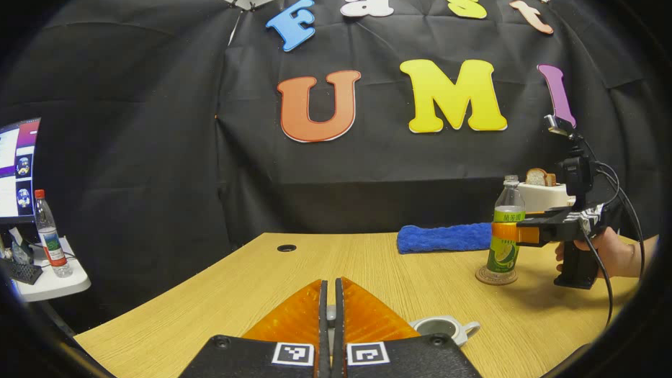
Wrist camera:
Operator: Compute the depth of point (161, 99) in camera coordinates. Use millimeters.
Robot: 582mm
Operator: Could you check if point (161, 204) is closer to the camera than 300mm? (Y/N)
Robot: N
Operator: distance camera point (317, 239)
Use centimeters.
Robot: 67.7cm
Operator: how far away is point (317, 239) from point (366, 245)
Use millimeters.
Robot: 157mm
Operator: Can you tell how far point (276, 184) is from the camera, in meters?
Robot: 0.773m
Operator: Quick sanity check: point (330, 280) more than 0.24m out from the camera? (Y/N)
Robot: Y
